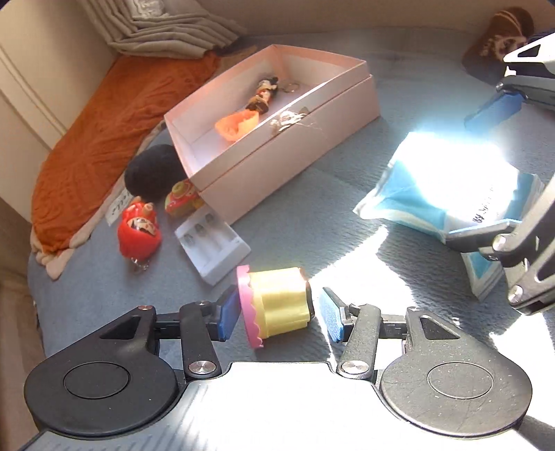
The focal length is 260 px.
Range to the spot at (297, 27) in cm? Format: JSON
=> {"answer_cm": 46.5}
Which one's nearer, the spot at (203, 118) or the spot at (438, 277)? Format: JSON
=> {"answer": "spot at (438, 277)"}
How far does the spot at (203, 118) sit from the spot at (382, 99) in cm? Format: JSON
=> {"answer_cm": 24.7}
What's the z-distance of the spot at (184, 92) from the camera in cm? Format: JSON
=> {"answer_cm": 46.6}
